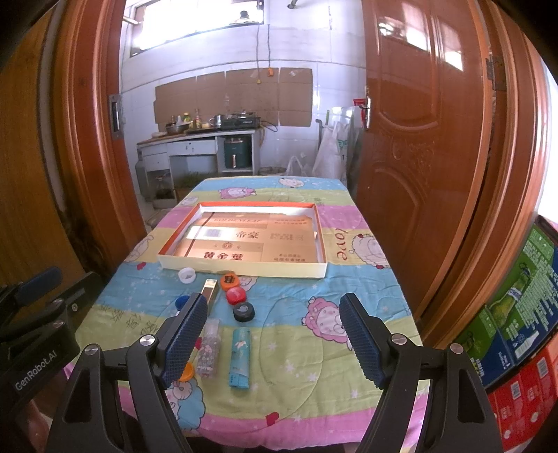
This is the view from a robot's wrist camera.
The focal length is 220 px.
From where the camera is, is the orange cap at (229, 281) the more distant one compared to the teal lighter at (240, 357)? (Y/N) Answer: Y
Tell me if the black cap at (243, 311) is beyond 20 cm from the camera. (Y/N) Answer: Y
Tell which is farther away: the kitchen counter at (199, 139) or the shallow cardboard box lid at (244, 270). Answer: The kitchen counter
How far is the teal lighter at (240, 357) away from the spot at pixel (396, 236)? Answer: 77.5 cm
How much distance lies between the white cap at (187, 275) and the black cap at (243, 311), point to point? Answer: 13.0 cm
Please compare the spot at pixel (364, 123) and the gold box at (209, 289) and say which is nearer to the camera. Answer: The gold box at (209, 289)
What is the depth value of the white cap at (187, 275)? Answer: 34.6 cm
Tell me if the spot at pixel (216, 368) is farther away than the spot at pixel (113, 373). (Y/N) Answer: Y
